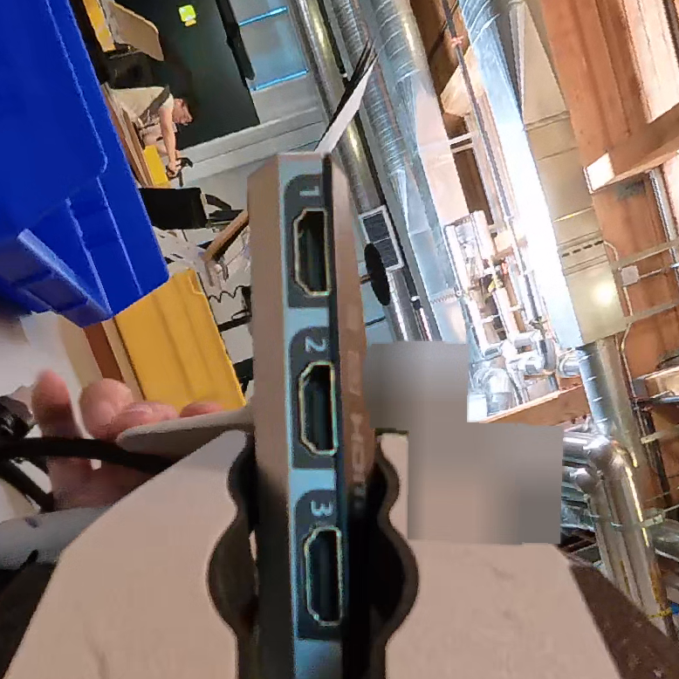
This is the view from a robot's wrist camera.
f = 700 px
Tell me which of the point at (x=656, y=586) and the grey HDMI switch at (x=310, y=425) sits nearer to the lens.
grey HDMI switch at (x=310, y=425)

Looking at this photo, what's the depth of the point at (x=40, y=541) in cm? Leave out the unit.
23.8

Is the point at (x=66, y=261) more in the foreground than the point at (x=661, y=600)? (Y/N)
Y

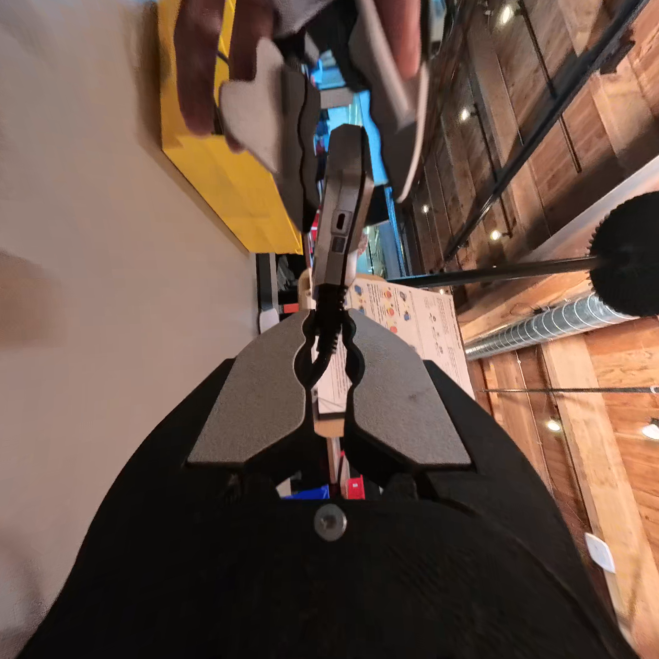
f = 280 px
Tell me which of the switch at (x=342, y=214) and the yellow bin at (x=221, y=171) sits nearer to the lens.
switch

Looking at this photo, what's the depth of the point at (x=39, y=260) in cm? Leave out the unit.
15.4

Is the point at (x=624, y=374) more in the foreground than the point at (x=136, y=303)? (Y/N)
N

